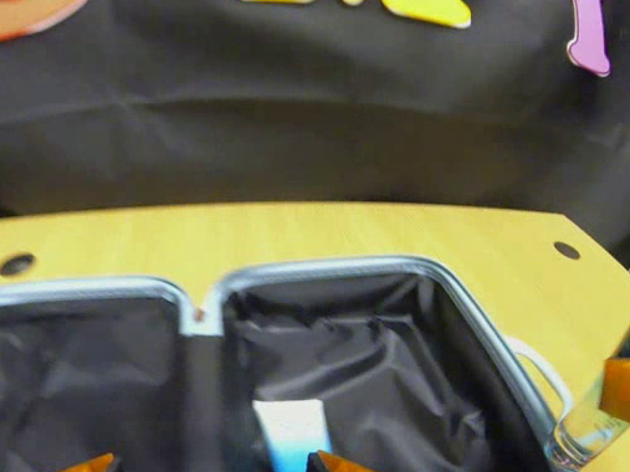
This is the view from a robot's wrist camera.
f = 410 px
Measure the straight-line distance from the suitcase @ [76, 287] to the point at [256, 65]. I need it in cm. Number only.

36.2

The point at [36, 211] is how far from the camera? I need it in cm. Number only.

46.7

Please give distance of the point at [87, 307] from the point at [536, 191]. I need it in cm. Number only.

73.3

